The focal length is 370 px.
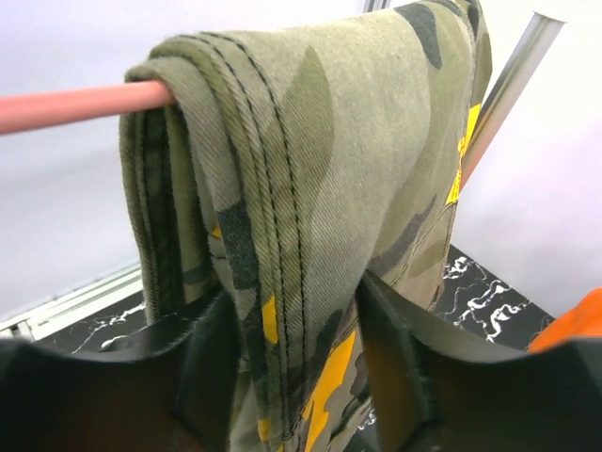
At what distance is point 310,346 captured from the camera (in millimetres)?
111

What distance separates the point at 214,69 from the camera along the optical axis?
0.248 ft

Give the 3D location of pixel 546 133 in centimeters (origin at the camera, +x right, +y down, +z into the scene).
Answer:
(34.9, -14.0, 52.8)

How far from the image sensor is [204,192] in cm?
8.8

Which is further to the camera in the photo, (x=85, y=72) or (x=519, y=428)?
(x=85, y=72)

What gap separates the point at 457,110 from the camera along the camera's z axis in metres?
0.17

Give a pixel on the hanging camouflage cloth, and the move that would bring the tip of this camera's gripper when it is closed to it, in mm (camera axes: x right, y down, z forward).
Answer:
(310, 141), offset (3, -41, -60)

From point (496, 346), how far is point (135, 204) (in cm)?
9.0

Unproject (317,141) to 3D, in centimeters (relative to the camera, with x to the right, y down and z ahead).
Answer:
(0.3, -2.2, 9.1)

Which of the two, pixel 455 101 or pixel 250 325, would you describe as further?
pixel 455 101

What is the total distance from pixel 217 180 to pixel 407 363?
0.183ft

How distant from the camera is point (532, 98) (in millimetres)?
522

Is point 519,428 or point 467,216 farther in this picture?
point 467,216

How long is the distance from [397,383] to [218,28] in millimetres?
499

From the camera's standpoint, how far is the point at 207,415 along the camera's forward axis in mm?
91

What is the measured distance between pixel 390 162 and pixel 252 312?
0.06 m

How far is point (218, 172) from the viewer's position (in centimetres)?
8.0

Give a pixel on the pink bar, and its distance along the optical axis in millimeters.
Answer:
(66, 105), 60 millimeters

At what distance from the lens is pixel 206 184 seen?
0.280 feet
